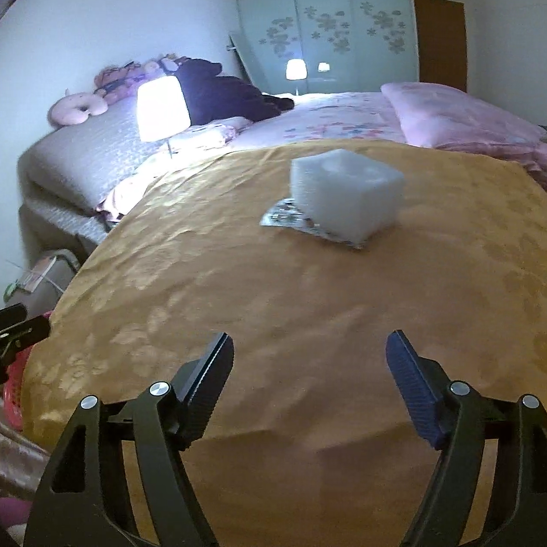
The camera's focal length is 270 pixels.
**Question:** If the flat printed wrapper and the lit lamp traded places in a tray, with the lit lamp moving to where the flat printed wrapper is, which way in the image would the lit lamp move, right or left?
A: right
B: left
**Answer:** A

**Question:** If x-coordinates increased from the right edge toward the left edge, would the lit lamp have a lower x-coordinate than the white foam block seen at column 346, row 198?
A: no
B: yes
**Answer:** A

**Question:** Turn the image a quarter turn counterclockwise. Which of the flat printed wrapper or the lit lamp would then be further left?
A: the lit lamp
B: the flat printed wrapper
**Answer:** A

